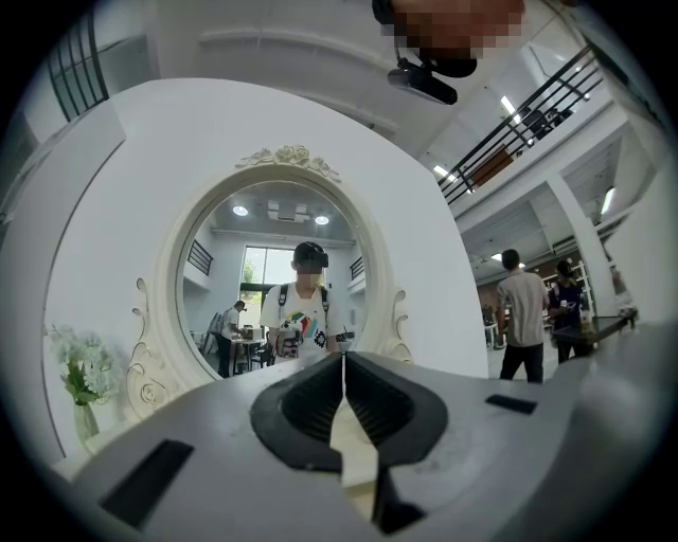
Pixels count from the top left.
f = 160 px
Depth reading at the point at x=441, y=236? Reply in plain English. The estimated depth of the point at x=441, y=236 from the camera is 25.8 inches.
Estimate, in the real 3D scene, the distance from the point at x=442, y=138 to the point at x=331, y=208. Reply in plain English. The vector from the point at x=442, y=138 to the point at x=331, y=208 has a length of 184.2 inches.
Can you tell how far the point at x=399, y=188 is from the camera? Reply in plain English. Relative to the camera, the point at x=399, y=188 sits at a depth of 25.2 inches.
